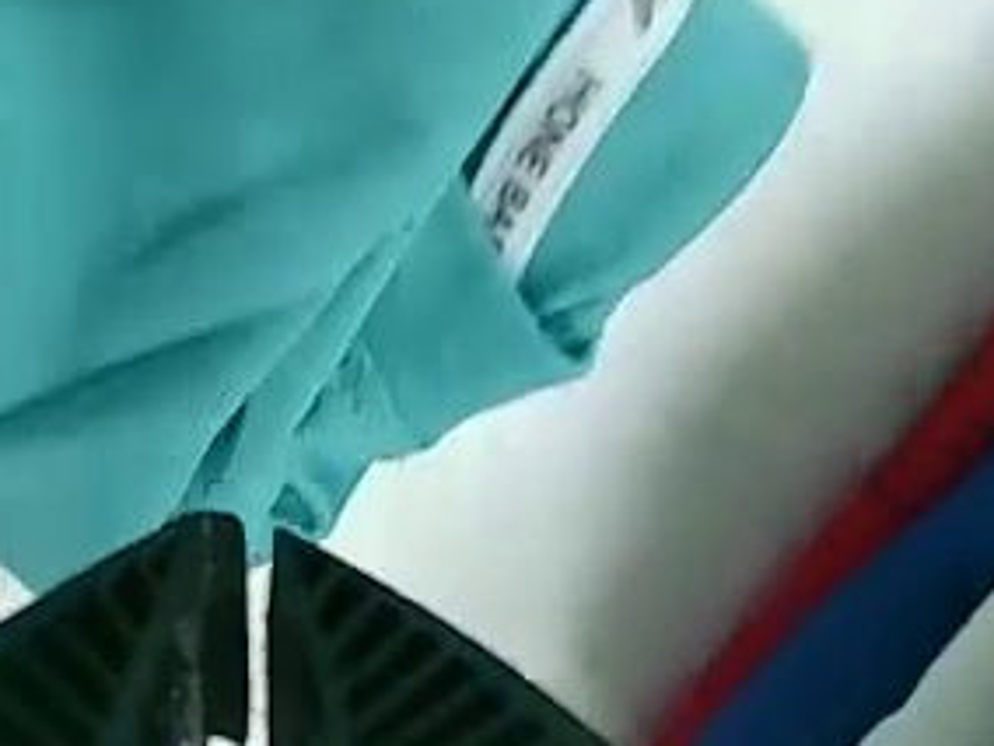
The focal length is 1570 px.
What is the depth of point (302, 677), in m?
0.12
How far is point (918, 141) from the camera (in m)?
0.20
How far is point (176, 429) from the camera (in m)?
0.19
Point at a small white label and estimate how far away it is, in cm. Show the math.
Pixel: (617, 36)
Edge pixels: (543, 59), (621, 107)
Size in pixels = sqrt((621 - 543)^2 + (107 - 59)^2) = 92 px
Actual size: about 1.1 cm
Depth = focal length * actual size / size in pixels = 1570 * 1.1 / 92 = 18.8 cm
